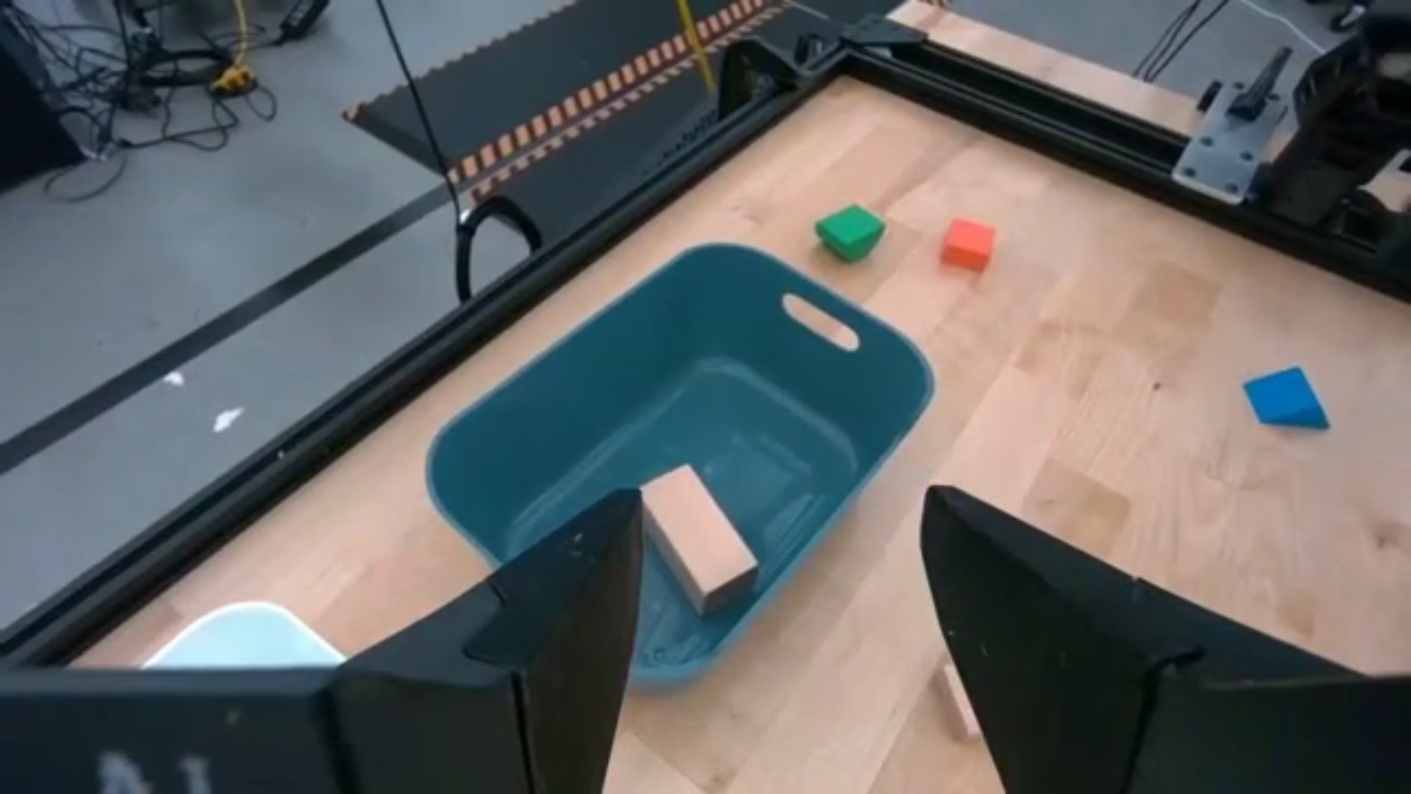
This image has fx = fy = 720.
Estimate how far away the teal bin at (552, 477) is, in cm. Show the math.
Physical span ~ 15.9 cm
Opposite edges: (567, 337), (813, 544)
Span in the image = sqrt((813 - 567)**2 + (544 - 337)**2) = 322 px
Distance from the camera = focal length * physical span / span in the image = 720 * 15.9 / 322 = 35.6 cm
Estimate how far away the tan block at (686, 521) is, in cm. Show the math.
Physical span ~ 6.6 cm
Opposite edges: (659, 477), (733, 597)
Span in the image = sqrt((733 - 659)**2 + (597 - 477)**2) = 141 px
Distance from the camera = focal length * physical span / span in the image = 720 * 6.6 / 141 = 33.7 cm
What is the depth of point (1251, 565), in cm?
36.3
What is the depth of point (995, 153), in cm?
58.2
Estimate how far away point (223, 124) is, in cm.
211.6
